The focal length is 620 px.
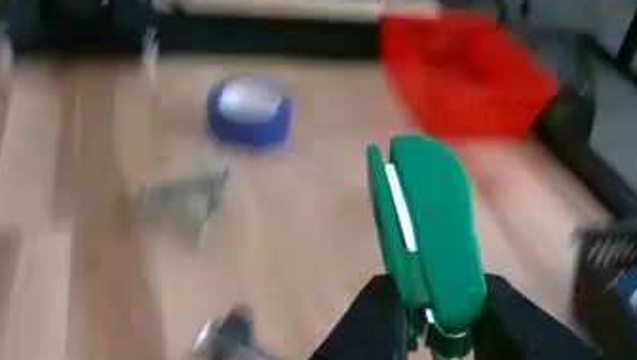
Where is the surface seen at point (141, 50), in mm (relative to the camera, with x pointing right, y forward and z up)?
(-148, 542, 109)

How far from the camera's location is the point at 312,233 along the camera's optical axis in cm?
38.7

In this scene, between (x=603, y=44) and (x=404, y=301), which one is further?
(x=603, y=44)

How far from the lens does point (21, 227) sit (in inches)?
14.13

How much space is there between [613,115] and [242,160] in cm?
266.2

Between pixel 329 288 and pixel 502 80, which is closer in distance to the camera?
pixel 329 288

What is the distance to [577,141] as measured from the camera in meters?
0.500

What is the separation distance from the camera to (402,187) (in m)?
0.109

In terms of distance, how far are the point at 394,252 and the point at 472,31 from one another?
0.543 metres

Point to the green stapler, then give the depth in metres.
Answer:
[426,240], 0.100 metres

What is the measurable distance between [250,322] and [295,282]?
46 millimetres

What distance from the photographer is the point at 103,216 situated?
37.6 centimetres

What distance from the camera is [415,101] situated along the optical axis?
1.691ft

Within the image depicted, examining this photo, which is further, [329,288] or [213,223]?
[213,223]

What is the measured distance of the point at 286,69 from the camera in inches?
22.61

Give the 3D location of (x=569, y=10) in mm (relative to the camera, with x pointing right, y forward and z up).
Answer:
(1617, 3818, 1090)

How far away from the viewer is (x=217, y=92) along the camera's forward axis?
465mm

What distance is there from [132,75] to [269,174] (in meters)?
0.168
